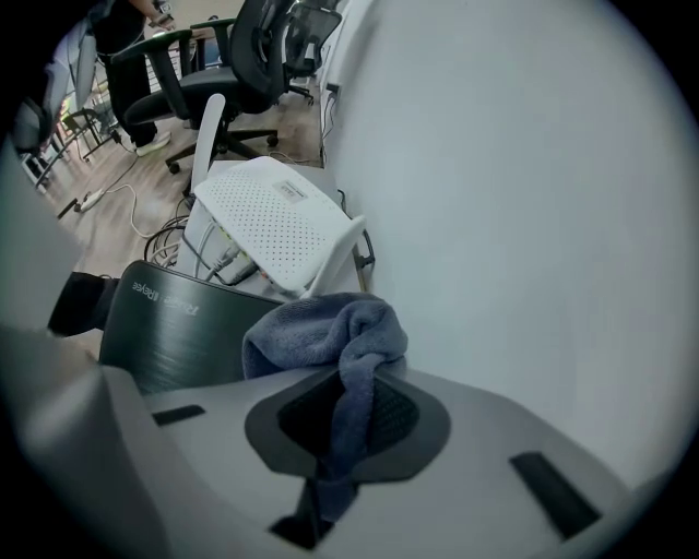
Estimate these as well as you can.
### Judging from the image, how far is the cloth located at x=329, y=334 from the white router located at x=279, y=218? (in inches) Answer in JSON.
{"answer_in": 5.0}

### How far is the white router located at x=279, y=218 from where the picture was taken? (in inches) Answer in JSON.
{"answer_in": 6.1}

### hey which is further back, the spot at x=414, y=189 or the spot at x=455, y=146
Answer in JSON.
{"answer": "spot at x=414, y=189"}

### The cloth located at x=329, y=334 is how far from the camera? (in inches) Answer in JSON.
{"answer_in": 3.9}

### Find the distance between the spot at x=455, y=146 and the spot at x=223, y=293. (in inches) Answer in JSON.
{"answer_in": 9.1}

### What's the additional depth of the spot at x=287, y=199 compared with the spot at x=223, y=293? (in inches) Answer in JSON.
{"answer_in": 2.5}

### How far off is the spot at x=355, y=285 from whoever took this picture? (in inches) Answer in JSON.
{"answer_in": 8.1}

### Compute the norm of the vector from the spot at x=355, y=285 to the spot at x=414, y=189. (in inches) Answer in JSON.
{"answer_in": 5.4}

